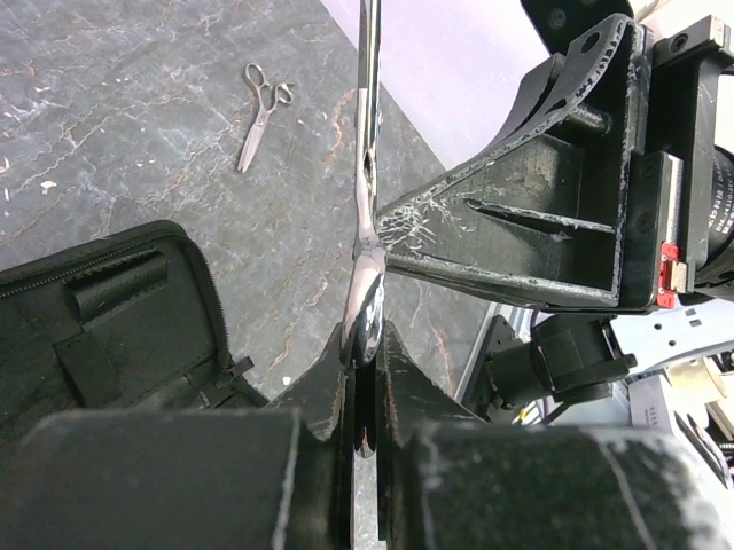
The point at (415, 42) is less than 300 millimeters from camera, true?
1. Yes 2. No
2
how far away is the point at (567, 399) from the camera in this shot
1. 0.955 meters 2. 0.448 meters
2
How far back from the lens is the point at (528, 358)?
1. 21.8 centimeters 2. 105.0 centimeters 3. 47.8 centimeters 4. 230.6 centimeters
3
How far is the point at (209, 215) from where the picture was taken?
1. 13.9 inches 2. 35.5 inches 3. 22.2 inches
1
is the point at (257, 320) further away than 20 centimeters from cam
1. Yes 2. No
1
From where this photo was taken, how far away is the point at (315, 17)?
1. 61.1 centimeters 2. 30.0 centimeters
1
